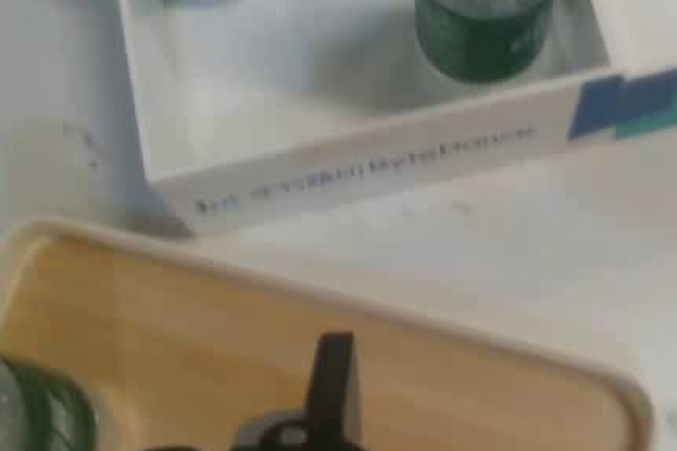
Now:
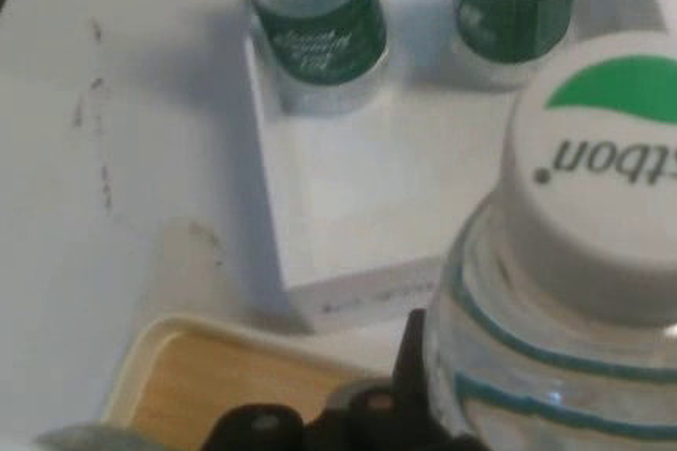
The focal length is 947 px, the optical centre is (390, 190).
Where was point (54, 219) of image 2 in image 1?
out of view
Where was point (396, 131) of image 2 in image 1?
[285, 21]
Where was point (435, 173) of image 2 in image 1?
[326, 66]
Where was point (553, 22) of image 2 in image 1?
out of view
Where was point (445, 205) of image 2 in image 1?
[336, 98]
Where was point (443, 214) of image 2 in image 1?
[334, 108]
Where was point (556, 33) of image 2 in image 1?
out of view
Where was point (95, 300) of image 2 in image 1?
out of view
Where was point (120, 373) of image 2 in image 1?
out of view
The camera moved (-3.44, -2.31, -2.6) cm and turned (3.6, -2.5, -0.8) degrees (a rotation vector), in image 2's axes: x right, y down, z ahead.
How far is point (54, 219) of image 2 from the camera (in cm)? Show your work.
Match in image 1: out of view, so can't triangulate
Depth ≈ 50.9 cm
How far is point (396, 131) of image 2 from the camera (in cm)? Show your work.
Match in image 1: (285, 21)
Lens distortion: small
Corrected for the turn = (285, 21) rotated by (-3.6, 2.5, 0.8) degrees = (329, 81)
Disparity in x = 329 - 396 = -67 px
Pixels from centre = 329 - 390 = -61 px
Depth = (focal length × move right - pixels from centre × move ahead) / disparity = (947 × (-3.44) - (-61) × (-2.6)) / (-67) = (-3257.68 - 158.6) / (-67) = -3416.28 / (-67) = 51.0 cm
